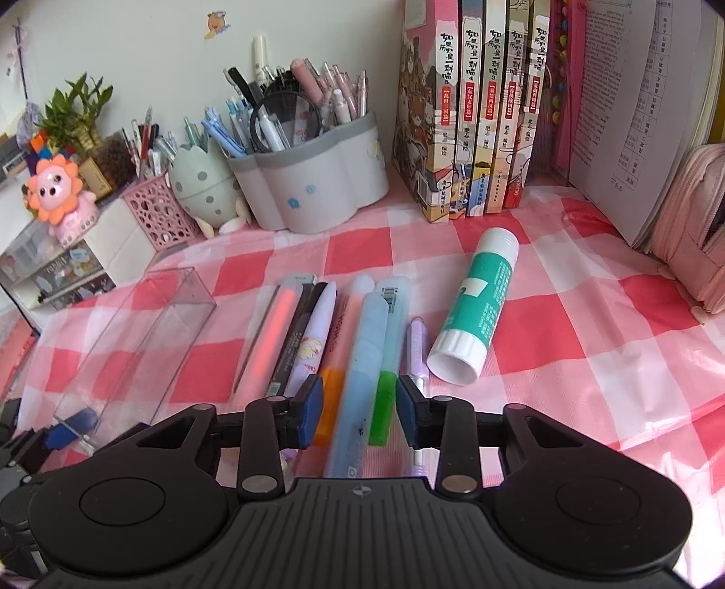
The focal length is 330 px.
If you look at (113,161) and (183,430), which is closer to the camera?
(183,430)

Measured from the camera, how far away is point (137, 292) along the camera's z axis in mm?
301

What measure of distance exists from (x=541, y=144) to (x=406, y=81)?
0.148 metres

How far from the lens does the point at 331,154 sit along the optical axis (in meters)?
0.259

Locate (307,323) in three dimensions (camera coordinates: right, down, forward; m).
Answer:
(-0.033, 0.011, 0.207)

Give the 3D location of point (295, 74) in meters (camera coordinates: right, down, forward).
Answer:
(-0.051, -0.180, 0.216)

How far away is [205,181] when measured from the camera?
1.001 feet

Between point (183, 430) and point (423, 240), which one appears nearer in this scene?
point (183, 430)

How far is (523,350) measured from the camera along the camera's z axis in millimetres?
175

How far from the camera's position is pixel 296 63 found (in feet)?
0.678

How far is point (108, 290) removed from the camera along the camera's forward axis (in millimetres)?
309

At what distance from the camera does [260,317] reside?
24.6cm

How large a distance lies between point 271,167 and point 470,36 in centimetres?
18.8

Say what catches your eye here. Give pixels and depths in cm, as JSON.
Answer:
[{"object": "thin purple pen", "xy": [417, 344], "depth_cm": 17.9}, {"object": "black marker", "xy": [297, 338], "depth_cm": 19.9}, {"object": "orange-tipped marker", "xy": [337, 357], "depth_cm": 18.3}, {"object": "pink highlighter", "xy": [271, 335], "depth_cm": 20.7}, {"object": "grey pen pot", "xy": [313, 185], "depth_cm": 26.8}, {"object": "pale blue pen", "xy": [357, 385], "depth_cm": 15.6}]

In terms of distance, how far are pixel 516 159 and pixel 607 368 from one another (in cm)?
17.6

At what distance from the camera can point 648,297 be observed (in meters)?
0.167

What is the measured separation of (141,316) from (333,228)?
21.0cm

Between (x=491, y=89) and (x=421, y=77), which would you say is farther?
(x=421, y=77)
